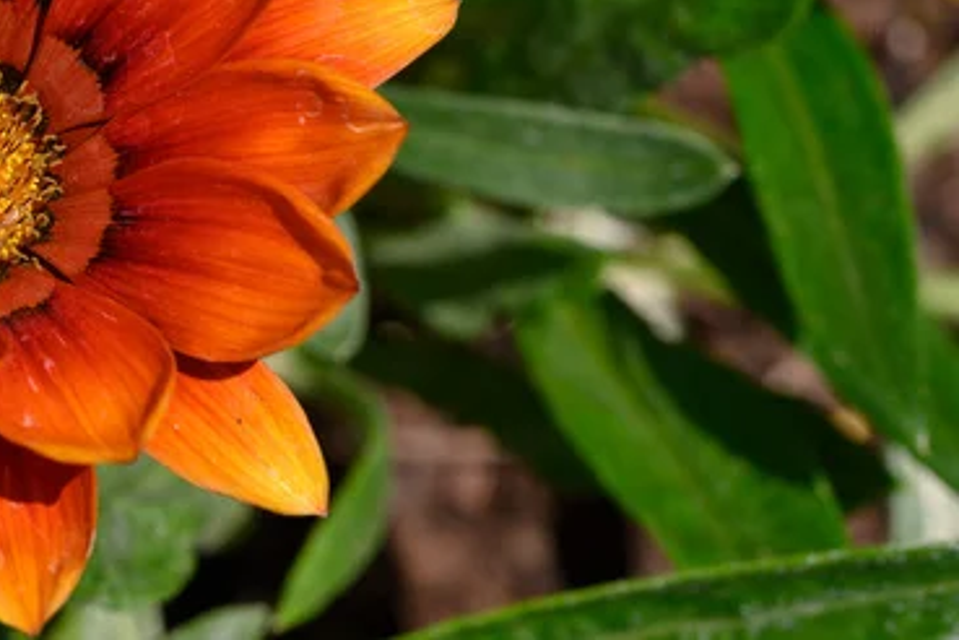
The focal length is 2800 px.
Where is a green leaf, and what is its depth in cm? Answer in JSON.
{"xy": [840, 217], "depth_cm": 24.9}
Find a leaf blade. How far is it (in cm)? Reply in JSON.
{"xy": [554, 154], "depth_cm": 24.4}
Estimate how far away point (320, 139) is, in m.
0.186
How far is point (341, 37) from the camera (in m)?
0.192
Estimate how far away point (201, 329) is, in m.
0.187
